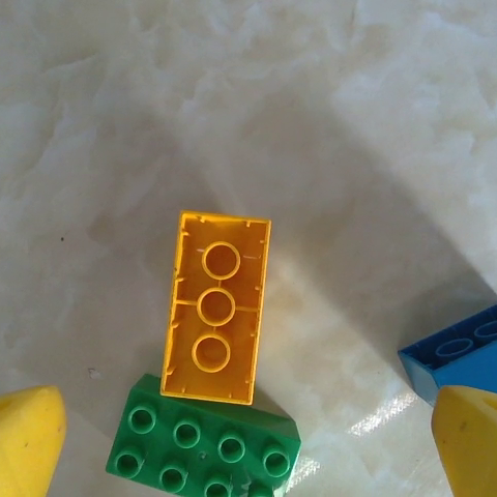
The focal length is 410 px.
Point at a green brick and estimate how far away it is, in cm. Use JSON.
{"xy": [201, 448], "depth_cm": 14.0}
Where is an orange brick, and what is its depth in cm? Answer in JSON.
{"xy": [217, 304], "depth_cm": 14.4}
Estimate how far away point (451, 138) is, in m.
0.165
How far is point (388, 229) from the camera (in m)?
0.164
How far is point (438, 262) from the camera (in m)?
0.163
